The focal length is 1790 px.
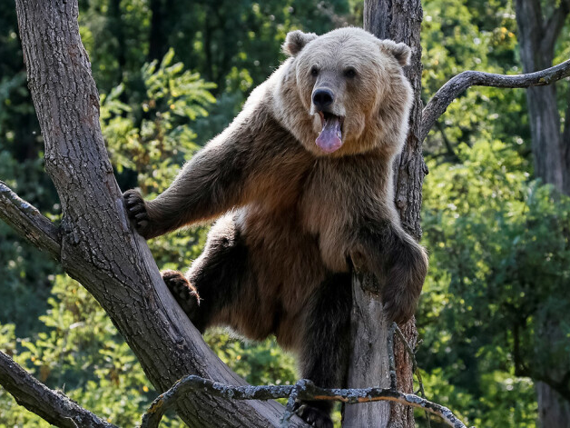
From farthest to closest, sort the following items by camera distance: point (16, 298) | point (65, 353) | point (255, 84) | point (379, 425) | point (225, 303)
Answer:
point (255, 84) → point (16, 298) → point (65, 353) → point (225, 303) → point (379, 425)

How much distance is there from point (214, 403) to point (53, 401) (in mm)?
992

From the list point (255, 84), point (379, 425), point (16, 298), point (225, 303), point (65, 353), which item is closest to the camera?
point (379, 425)

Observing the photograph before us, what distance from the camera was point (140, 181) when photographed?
2065 centimetres

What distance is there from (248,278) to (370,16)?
1.88 m

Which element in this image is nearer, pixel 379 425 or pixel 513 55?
pixel 379 425

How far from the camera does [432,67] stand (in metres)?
34.0

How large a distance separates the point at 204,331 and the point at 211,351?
207cm

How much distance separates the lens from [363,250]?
982 cm

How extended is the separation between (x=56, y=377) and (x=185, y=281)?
18.4 meters

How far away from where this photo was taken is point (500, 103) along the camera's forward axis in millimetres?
34413

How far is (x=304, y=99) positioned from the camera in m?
9.74

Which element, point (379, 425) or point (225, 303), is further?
point (225, 303)

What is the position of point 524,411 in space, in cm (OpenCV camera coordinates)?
(373, 307, 2788)

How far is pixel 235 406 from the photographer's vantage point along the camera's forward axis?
8.27m

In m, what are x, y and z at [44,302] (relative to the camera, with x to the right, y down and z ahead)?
(-5.03, 1.85, 37.43)

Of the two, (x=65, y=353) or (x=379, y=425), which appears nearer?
(x=379, y=425)

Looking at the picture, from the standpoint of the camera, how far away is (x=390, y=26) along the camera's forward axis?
11.1m

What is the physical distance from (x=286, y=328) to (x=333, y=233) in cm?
120

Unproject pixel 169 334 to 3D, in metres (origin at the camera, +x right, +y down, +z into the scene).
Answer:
(-0.53, 0.55, 8.16)

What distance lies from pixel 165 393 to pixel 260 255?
3.62 m

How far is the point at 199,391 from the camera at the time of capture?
8109 mm

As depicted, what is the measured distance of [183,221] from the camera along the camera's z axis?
9.76 metres
